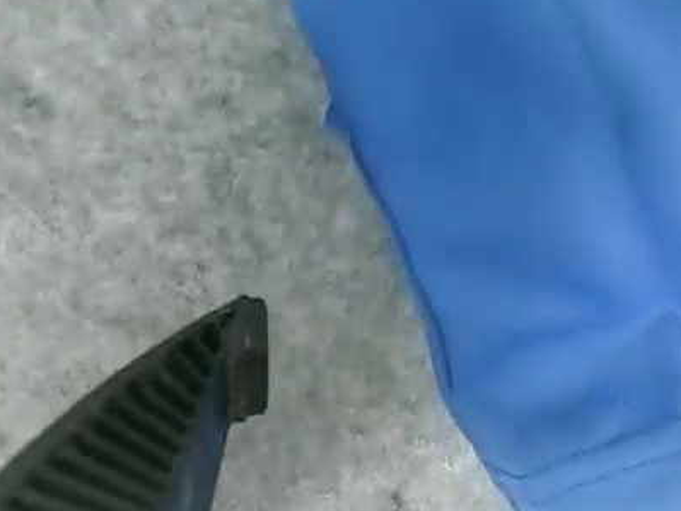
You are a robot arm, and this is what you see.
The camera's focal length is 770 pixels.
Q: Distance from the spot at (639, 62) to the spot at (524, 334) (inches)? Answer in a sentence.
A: The distance separating the spot at (524, 334) and the spot at (639, 62) is roughly 2.4 in.
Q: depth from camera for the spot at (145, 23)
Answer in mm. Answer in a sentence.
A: The spot at (145, 23) sits 195 mm from the camera.
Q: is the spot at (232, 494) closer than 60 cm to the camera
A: Yep
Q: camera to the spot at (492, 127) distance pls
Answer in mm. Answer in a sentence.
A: Along the camera's viewing axis, the spot at (492, 127) is 148 mm out.
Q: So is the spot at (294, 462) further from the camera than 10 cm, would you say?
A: Yep
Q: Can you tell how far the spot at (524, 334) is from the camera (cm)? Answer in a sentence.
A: The range from the camera to the spot at (524, 334) is 17.2 cm.
